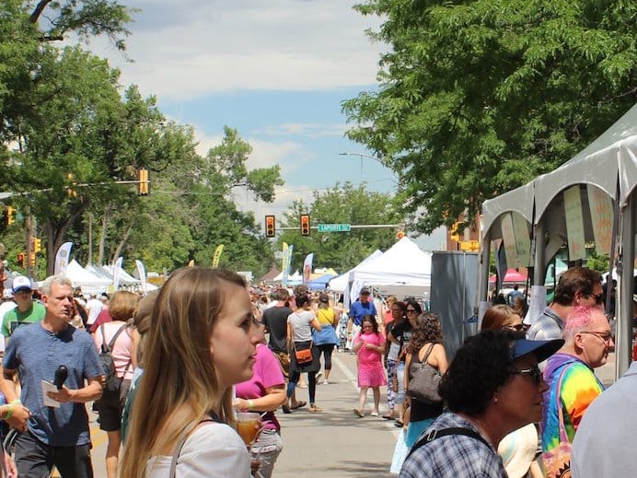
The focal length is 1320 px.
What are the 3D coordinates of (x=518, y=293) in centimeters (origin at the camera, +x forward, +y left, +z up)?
(1924, -293, -79)

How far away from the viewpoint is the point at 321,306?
1035 inches

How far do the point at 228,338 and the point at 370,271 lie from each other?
31336mm

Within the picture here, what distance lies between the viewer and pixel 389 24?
2235cm

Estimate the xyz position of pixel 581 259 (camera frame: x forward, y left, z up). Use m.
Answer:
(11.87, -2.38, -0.18)

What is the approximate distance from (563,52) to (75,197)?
33.5 metres

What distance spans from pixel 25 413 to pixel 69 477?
2.15m

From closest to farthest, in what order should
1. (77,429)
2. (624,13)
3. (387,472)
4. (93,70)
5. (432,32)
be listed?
(77,429), (624,13), (387,472), (432,32), (93,70)

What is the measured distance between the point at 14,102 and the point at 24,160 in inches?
75.0

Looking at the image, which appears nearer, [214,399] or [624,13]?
[214,399]

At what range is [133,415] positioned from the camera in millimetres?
3209

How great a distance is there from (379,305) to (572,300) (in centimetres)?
4588

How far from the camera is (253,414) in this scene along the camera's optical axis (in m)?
7.64

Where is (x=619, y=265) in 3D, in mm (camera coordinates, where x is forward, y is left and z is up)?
(9238, -2121, -190)

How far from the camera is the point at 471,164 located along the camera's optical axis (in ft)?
71.0

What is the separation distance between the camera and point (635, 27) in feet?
47.4

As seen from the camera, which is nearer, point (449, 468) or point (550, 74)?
point (449, 468)

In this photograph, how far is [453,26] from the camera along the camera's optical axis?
54.6 ft

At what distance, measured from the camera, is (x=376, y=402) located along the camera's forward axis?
2119 cm

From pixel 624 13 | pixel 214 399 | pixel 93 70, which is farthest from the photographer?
pixel 93 70

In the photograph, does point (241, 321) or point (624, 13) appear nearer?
point (241, 321)

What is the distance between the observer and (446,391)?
12.3 ft

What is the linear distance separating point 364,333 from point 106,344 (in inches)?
356
